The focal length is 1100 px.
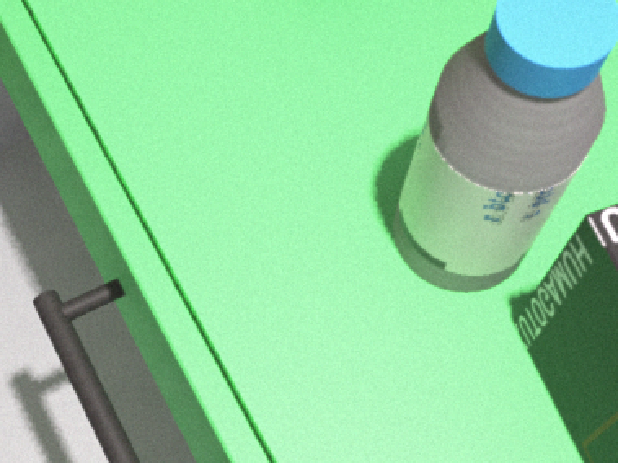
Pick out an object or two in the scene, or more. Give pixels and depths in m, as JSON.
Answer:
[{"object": "bottle", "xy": [507, 131], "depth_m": 0.299}]

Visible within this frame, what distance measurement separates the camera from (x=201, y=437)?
16.15 inches

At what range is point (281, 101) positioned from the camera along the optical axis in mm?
410

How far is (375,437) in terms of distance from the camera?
357 mm

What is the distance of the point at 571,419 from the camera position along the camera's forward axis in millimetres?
356

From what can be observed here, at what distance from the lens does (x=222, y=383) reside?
14.56 inches

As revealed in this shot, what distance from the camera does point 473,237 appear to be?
0.34 meters

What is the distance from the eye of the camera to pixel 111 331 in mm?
622

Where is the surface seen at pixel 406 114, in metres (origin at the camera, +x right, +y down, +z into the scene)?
(0.035, -0.042, 0.411)

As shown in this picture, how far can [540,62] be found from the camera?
0.909 feet
